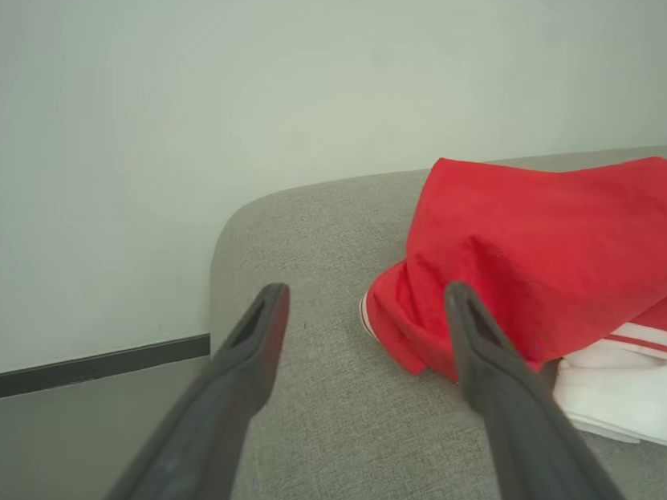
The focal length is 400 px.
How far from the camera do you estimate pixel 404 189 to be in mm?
454

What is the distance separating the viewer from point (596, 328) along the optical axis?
181 millimetres

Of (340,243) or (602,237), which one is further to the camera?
(340,243)

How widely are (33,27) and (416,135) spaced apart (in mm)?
456

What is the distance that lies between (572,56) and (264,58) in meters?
0.43

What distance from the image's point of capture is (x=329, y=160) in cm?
57.8

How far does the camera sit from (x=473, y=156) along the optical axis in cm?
60.4

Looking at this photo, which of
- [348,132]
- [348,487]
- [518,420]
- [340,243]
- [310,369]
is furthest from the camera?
[348,132]

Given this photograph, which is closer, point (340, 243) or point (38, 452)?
point (340, 243)

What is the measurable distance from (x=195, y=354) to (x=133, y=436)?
0.16 m

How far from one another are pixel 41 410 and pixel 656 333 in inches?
31.57

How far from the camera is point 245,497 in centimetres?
21.3

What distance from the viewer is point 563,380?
7.56 inches

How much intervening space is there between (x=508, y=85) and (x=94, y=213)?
60.0cm

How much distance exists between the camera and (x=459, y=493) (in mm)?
176

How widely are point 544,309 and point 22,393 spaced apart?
0.80 meters

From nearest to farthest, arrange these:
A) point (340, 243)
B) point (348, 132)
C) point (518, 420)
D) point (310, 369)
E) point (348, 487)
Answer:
1. point (518, 420)
2. point (348, 487)
3. point (310, 369)
4. point (340, 243)
5. point (348, 132)

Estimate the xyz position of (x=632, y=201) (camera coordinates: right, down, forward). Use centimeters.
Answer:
(17.5, -2.9, 21.1)

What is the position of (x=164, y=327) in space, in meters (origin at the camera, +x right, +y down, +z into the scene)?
(-0.279, 0.130, 0.683)

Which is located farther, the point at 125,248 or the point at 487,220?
the point at 125,248

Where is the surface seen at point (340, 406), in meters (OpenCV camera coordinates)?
(0.004, 0.093, 0.228)

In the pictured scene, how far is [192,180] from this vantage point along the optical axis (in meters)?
0.56

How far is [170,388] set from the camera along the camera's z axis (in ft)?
2.15
